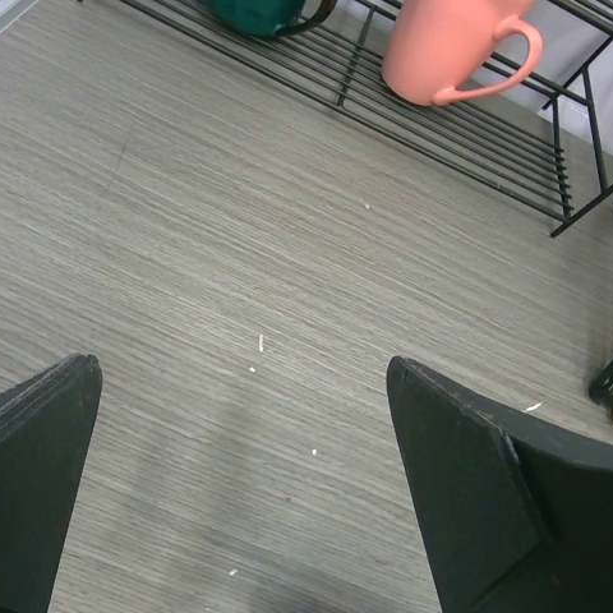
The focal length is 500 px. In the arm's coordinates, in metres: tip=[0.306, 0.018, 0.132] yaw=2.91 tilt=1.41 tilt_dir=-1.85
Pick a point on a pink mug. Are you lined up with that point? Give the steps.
Pink mug: pixel (441, 38)
Where the gripper would land, going straight down: (176, 460)
Offset right in the picture ≈ 0.157 m
Offset up in the picture ≈ 0.288 m
Picture right, in the arm's axes = (cos(yaw), sin(yaw)) = (cos(2.91), sin(2.91)) = (-0.973, 0.230)
Picture up, in the arm's axes = (-sin(yaw), cos(yaw)) = (-0.230, -0.973)
Move = offset right × picture right + offset up × picture up = 0.157 × (-0.973, 0.230) + 0.288 × (-0.230, -0.973) = (-0.219, -0.244) m
Goal = tip + move = (0.306, 0.018) + (-0.219, -0.244) = (0.087, -0.226) m
Distance to move = √((-0.219)² + (-0.244)²) = 0.328 m
Lined up (within 0.02 m)? 0.328 ≥ 0.02, so no
